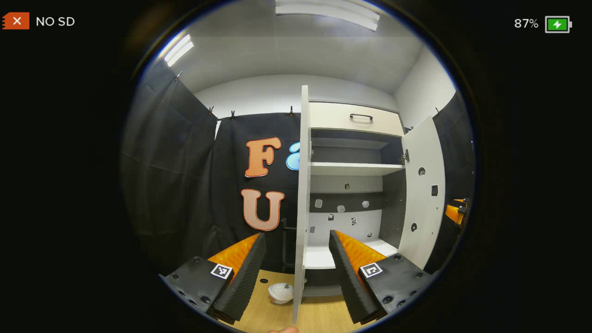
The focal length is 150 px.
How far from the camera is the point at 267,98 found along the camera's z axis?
1.57 metres

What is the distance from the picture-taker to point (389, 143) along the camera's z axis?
25.19 inches

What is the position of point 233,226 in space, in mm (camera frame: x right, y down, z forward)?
(-484, 512, 1002)

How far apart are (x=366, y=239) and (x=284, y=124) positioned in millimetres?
1058

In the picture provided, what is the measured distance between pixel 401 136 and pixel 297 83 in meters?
1.60

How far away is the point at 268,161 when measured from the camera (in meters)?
1.04

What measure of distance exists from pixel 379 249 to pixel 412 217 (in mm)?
262

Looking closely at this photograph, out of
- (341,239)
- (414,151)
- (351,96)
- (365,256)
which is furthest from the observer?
(351,96)

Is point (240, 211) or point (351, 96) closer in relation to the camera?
point (240, 211)

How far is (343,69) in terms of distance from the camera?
1.50 m

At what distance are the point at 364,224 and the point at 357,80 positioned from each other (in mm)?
2128

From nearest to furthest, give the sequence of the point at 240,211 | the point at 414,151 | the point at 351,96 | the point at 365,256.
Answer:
1. the point at 365,256
2. the point at 414,151
3. the point at 240,211
4. the point at 351,96

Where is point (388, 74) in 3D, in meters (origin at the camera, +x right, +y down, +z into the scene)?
(1.298, -1.496, 1.325)

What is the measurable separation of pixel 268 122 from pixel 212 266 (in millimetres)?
1187

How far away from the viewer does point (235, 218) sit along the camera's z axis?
39.84 inches

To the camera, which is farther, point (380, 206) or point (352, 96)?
point (352, 96)

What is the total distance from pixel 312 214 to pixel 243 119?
1.04m

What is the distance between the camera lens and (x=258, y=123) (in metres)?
1.15

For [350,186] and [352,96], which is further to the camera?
[352,96]

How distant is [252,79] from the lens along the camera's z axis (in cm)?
170.5

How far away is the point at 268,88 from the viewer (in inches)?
63.84

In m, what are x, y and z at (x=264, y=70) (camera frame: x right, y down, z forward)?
(-0.448, -1.615, 1.659)

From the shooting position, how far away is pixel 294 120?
3.562 feet
